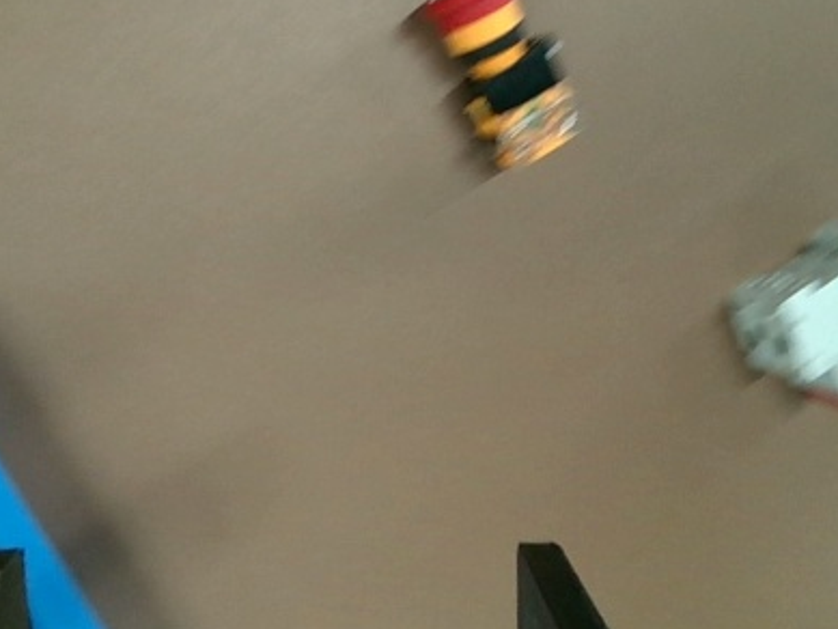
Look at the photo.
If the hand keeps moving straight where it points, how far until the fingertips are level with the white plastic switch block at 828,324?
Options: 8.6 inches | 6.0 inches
8.6 inches

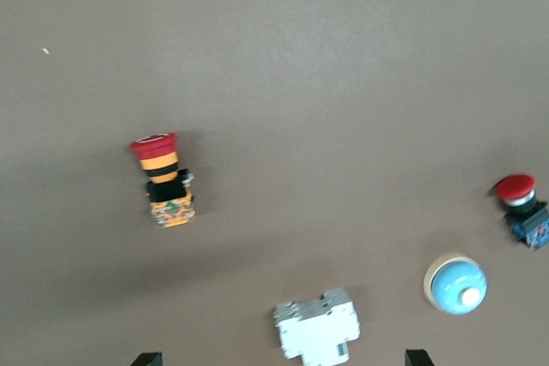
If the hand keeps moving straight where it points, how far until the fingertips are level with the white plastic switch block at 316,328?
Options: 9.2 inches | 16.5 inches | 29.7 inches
9.2 inches

